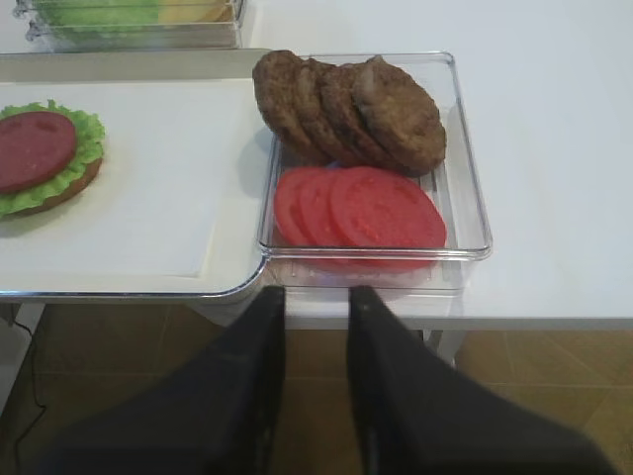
Determine whether the gripper lies to the right or left of the red tomato slice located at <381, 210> in image coordinates.
1) right
2) left
Answer: 2) left
Along the camera's axes, how far is it from the brown patty located at <401, 114> to the red tomato slice located at <381, 210> in each of left/right, up/down and forward/back?
1) left: 18 mm, down: 70 mm, back: 30 mm
2) left: 18 mm, up: 70 mm, back: 30 mm
Answer: 1) left: 18 mm, down: 70 mm, back: 30 mm
